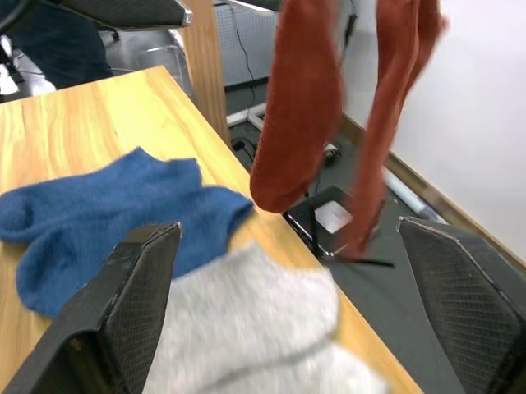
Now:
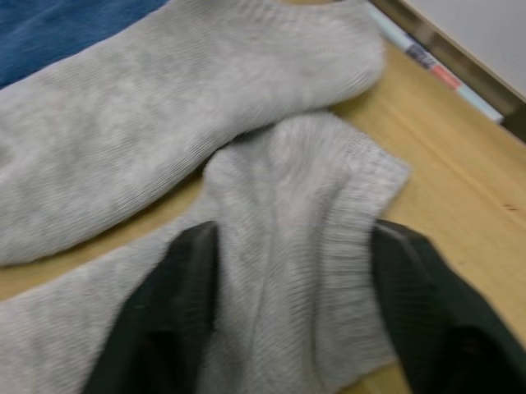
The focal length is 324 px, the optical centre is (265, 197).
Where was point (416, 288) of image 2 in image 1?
on the gripper
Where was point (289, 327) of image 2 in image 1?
out of view
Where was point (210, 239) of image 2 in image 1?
on the gripper
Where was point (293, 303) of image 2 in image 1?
out of view
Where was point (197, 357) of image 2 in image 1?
on the gripper
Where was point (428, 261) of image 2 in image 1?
on the gripper
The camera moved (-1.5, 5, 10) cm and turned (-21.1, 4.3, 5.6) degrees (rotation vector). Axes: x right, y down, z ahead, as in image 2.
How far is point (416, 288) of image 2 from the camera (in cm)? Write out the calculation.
Same point in image 1: it moves with the camera, so can't triangulate
Depth by eye ≈ 7.1 cm
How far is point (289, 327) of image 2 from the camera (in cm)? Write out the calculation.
Same point in image 1: out of view, so can't triangulate
Depth by eye ≈ 8.6 cm
